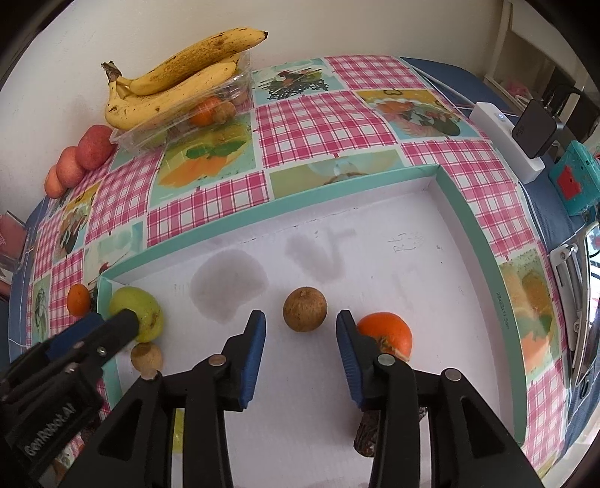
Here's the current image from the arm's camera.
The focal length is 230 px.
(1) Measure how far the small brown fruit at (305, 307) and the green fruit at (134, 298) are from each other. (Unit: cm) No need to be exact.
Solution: approximately 12 cm
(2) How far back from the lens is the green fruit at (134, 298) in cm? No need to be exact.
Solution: approximately 13 cm
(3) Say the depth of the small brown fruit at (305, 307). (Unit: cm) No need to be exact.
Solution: approximately 12 cm
